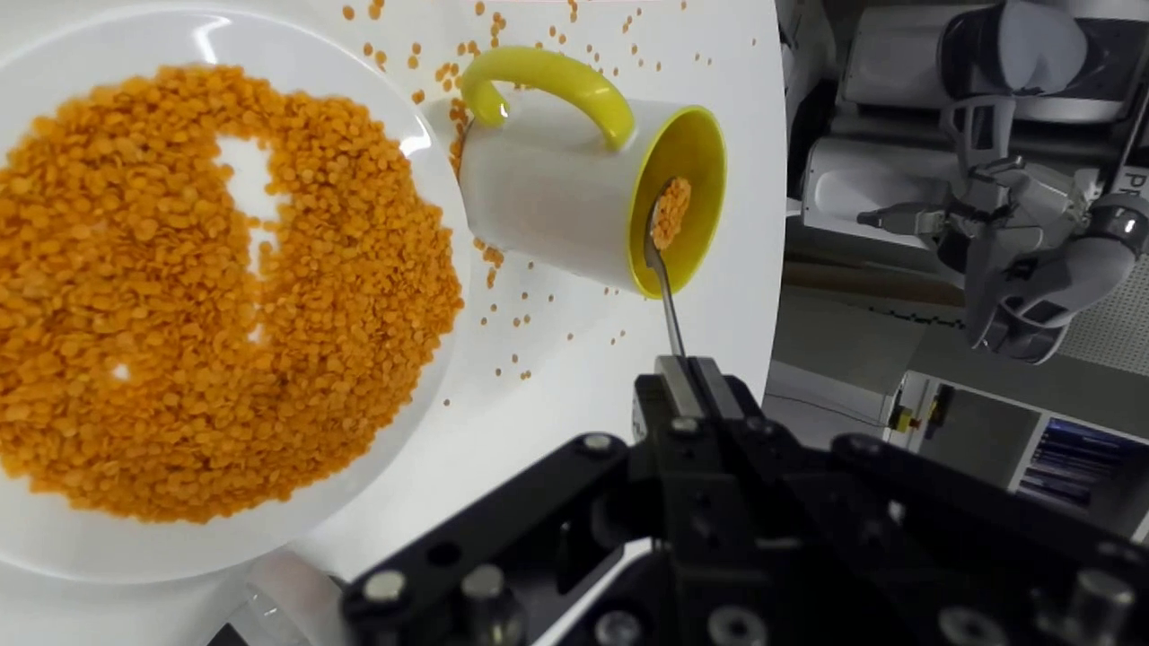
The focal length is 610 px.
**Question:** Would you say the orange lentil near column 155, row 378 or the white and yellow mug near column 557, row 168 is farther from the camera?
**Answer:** white and yellow mug

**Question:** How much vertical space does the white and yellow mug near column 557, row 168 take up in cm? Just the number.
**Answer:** 9.6

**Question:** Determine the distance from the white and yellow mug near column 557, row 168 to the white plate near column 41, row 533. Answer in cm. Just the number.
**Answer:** 20.3

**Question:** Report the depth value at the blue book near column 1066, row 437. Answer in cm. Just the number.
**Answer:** 201.6

